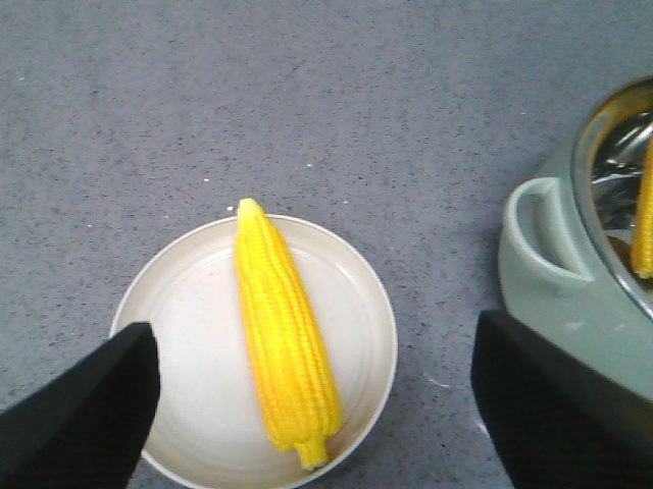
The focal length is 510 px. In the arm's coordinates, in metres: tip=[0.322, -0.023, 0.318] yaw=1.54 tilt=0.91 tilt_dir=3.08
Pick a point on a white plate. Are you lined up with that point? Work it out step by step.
White plate: at (207, 442)
Going straight down, the gripper lands at: (294, 455)
Error right in the image ≈ -0.055 m
Error up in the image ≈ 0.008 m
Image right, in the arm's axes = (cos(yaw), sin(yaw)) = (cos(1.54), sin(1.54)) = (0.031, 1.000)
Image up, in the arm's axes = (-sin(yaw), cos(yaw)) = (-1.000, 0.031)
Move = error right · image right + error up · image up = -0.055 · (0.031, 1.000) + 0.008 · (-1.000, 0.031) = (-0.010, -0.055) m
Goal = tip + move = (0.322, -0.023) + (-0.010, -0.055) = (0.312, -0.078) m
Distance to move = √((-0.010)² + (-0.055)²) = 0.056 m
Lined up (within 0.02 m)? 0.056 ≥ 0.02, so no
